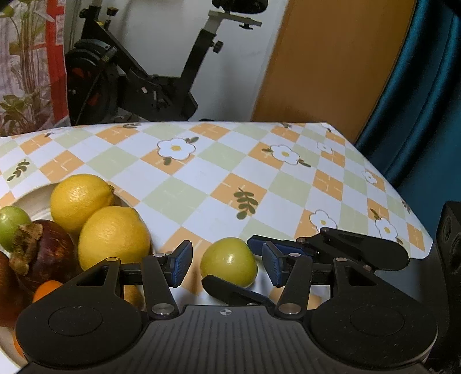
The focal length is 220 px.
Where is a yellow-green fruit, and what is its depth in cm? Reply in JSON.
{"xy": [229, 260], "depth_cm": 15.2}
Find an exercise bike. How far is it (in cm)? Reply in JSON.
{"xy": [98, 90], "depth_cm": 80.2}
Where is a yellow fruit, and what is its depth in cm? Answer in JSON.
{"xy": [114, 231], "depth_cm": 13.1}
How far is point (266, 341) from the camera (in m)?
0.05
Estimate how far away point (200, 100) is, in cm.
109.9
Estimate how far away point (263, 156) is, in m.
0.33
